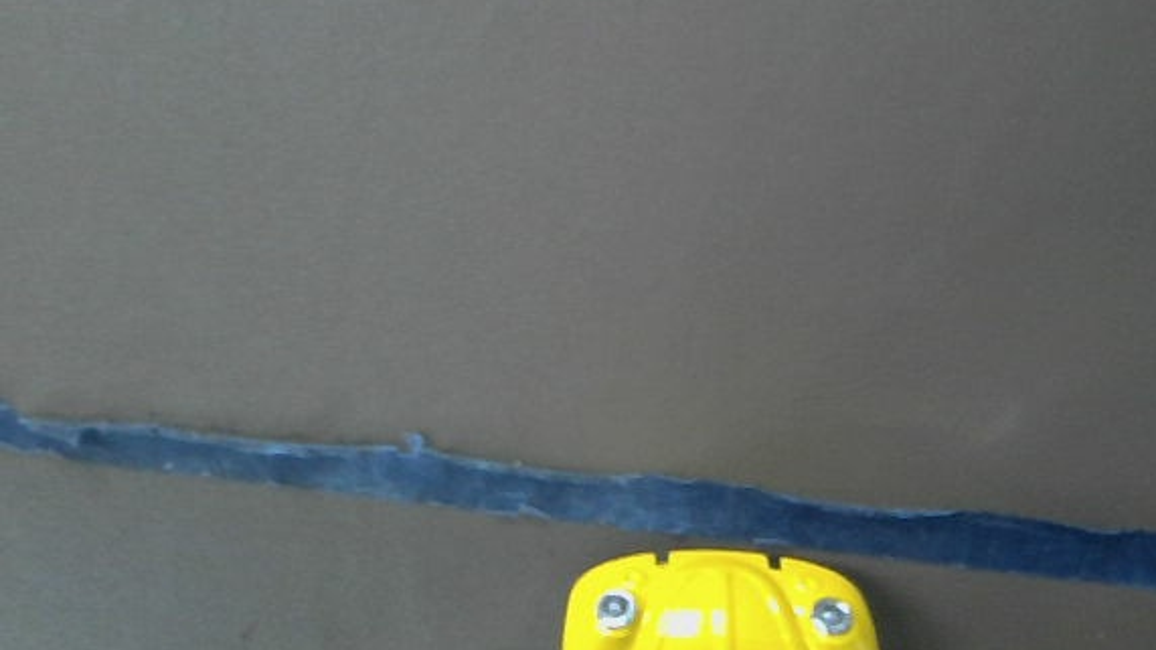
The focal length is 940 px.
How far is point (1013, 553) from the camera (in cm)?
16.0
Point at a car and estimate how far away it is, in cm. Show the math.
Location: (695, 616)
Endpoints: (565, 617), (871, 617)
Size in pixels = 871 − 565 = 306 px
Physical size ≈ 4.6 cm
Depth = focal length × physical size ÷ size in pixels = 940 × 4.6 ÷ 306 = 14.1 cm
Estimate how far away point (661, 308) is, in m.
0.16
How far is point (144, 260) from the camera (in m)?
0.16
